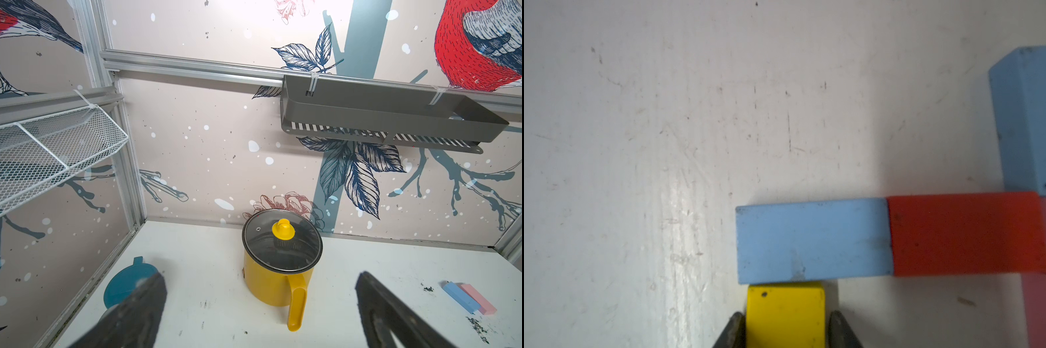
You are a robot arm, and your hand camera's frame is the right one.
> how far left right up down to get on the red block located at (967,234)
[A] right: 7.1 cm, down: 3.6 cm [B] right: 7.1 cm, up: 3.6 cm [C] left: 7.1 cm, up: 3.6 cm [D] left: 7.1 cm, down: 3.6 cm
B
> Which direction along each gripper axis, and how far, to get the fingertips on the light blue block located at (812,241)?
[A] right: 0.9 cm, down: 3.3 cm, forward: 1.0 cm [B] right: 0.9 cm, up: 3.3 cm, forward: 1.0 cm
B
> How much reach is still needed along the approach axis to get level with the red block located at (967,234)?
1.1 cm
